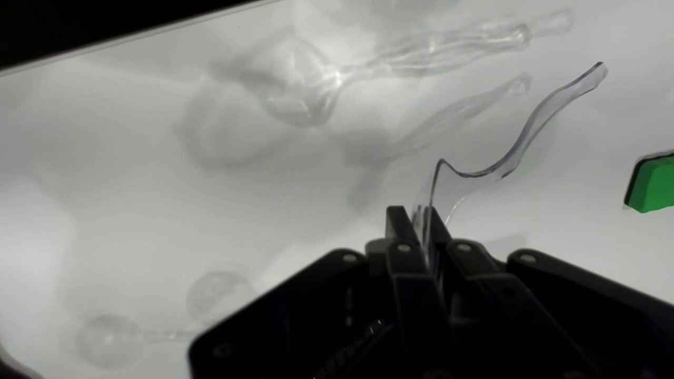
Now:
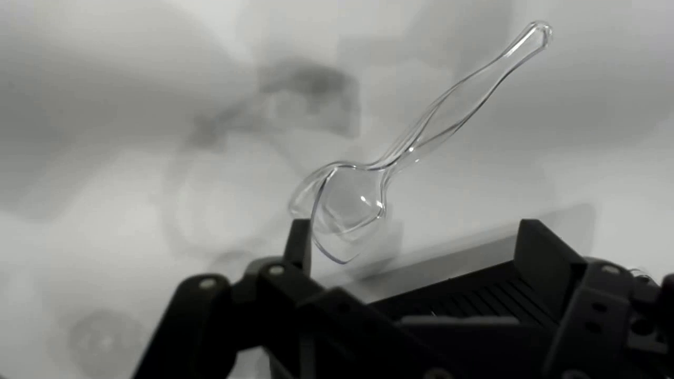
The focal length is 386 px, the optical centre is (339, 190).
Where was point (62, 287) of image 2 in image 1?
[80, 296]
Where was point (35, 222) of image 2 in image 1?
[58, 247]
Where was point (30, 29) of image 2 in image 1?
[58, 102]
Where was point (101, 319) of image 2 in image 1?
[111, 320]
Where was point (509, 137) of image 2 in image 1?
[458, 183]
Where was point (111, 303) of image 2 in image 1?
[119, 309]
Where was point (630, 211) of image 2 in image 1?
[559, 240]
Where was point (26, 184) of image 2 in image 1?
[52, 219]
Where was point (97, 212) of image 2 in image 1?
[110, 240]
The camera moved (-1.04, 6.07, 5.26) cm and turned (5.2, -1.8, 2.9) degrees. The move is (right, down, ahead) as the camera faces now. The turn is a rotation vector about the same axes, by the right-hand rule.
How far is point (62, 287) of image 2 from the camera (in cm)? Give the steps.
Same point in image 1: (80, 296)
Lens distortion: small
Without the rotation = (80, 296) rotated by (-5.2, 1.8, -2.9) degrees = (96, 345)
Disparity in y = 345 − 287 = 58 px
Pixels from centre = 345 − 190 = 155 px
Depth = (focal length × move down − pixels from centre × move ahead) / disparity = (386 × 6.07 − 155 × 5.26) / 58 = (2343.02 − 815.3) / 58 = 1527.72 / 58 = 26.3 cm
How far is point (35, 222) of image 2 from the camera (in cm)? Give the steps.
Same point in image 1: (58, 247)
Lens distortion: small
Without the rotation = (58, 247) rotated by (-5.2, 1.8, -2.9) degrees = (75, 296)
Disparity in y = 296 − 222 = 74 px
Pixels from centre = 296 − 190 = 106 px
Depth = (focal length × move down − pixels from centre × move ahead) / disparity = (386 × 6.07 − 106 × 5.26) / 74 = (2343.02 − 557.56) / 74 = 1785.46 / 74 = 24.1 cm
